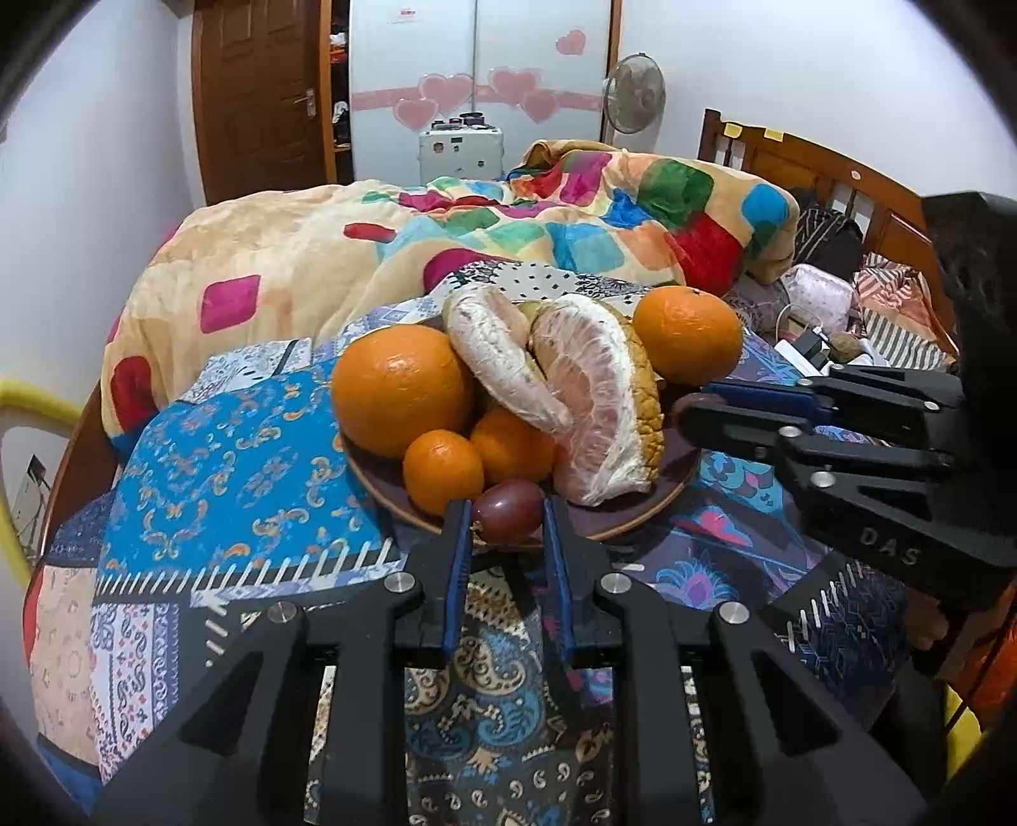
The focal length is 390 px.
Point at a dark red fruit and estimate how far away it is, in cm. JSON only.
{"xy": [509, 509], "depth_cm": 12.2}
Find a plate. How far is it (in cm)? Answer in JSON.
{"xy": [662, 502], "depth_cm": 14.5}
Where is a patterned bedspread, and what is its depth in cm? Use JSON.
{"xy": [242, 445], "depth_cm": 19.2}
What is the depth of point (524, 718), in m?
0.102
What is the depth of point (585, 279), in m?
0.379
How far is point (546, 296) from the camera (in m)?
0.395
